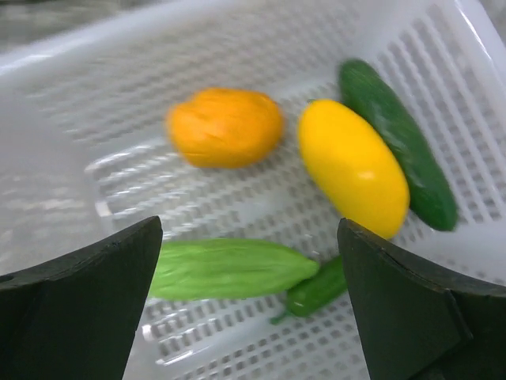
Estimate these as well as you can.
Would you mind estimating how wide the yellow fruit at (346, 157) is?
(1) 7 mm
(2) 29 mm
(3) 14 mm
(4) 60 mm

(4) 60 mm

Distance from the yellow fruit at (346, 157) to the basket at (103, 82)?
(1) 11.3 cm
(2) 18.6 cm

(2) 18.6 cm

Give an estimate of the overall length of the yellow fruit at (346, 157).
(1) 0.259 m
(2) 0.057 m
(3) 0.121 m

(3) 0.121 m

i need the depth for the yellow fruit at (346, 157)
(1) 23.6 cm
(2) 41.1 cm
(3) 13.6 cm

(1) 23.6 cm

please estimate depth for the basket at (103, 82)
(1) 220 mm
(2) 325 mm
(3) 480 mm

(1) 220 mm

